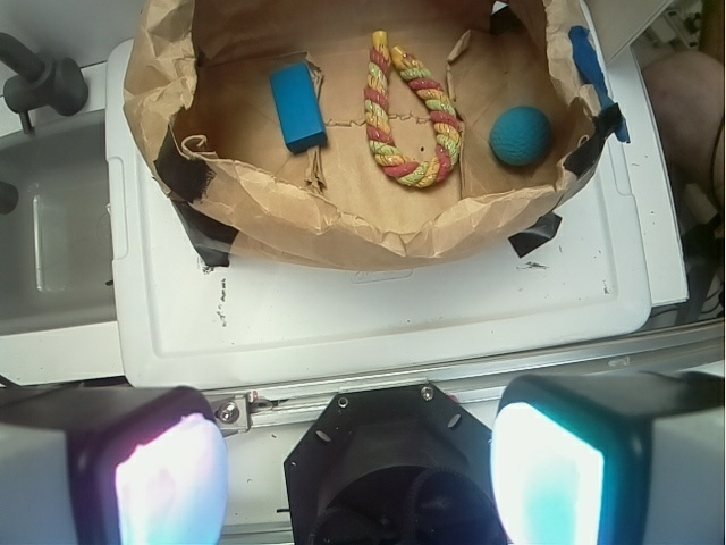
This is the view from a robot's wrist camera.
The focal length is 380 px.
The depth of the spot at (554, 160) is 25 centimetres.
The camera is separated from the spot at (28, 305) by 35 centimetres.
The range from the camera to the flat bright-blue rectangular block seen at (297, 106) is 27 centimetres.
